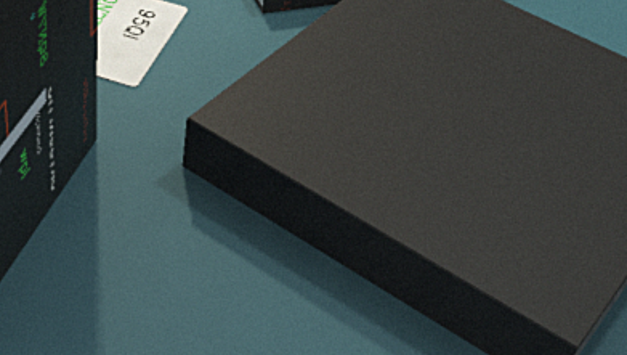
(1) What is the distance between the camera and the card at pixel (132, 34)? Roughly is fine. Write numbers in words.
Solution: Sixty-two centimetres
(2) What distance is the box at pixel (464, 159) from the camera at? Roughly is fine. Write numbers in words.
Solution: Fifty-three centimetres
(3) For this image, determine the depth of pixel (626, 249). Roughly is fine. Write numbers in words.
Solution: Fifty centimetres
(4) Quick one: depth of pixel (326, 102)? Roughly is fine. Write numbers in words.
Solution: Fifty-five centimetres
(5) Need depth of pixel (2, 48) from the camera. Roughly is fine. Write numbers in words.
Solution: Forty centimetres
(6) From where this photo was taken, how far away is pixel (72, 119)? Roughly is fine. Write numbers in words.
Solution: Fifty-one centimetres
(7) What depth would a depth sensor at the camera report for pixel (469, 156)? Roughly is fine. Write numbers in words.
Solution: Fifty-four centimetres
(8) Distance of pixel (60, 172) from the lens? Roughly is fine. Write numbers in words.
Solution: Fifty-one centimetres
